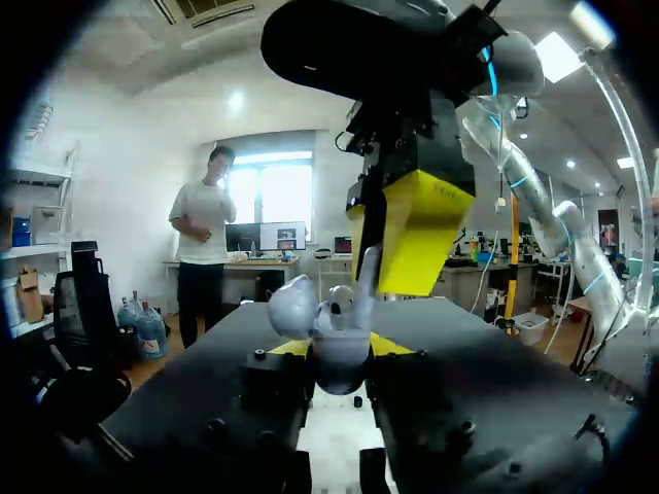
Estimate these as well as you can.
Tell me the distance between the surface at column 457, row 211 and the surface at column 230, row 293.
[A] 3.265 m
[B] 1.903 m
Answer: [A] 3.265 m
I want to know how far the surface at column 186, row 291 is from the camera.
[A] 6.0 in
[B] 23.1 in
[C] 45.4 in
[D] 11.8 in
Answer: [C] 45.4 in
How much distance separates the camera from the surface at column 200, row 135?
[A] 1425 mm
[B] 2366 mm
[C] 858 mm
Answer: [B] 2366 mm
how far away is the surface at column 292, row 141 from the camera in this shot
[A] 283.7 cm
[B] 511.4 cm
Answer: [A] 283.7 cm
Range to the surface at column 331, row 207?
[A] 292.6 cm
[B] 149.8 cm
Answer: [A] 292.6 cm
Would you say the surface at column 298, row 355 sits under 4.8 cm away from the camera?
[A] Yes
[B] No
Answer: [B] No
